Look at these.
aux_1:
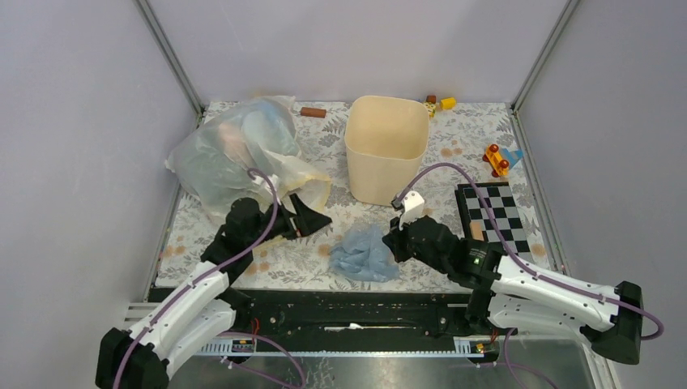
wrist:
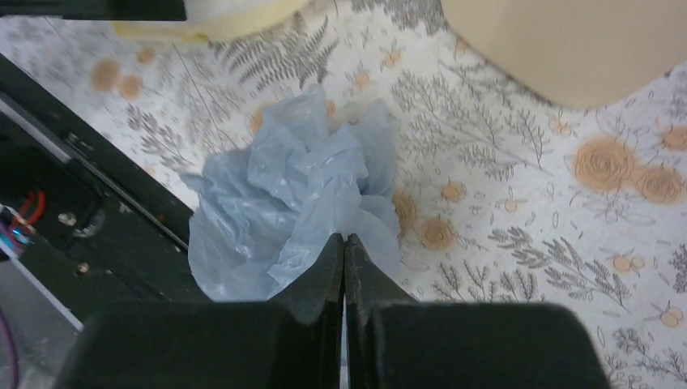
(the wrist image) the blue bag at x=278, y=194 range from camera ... 22 cm
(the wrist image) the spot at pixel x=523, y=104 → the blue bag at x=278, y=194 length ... 22 cm
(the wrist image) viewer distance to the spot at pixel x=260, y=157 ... 22 cm
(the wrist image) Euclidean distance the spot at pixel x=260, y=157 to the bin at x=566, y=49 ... 27 cm
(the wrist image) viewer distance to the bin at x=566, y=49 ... 29 cm
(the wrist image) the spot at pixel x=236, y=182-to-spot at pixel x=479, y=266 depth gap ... 5 cm
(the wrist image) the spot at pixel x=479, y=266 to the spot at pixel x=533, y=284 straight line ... 4 cm
